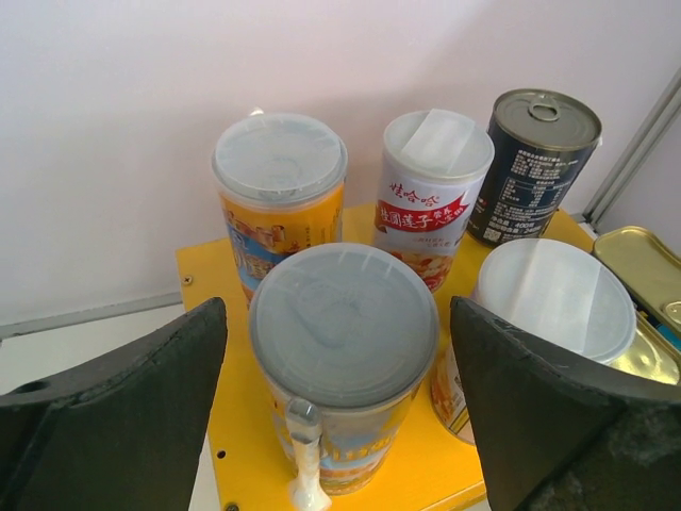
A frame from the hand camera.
1. Tell me the coordinates of the pale lid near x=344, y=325 in the camera's frame of reference, where the axes are x right, y down, z forward, in cm.
(0.0, 2.3, 13.9)
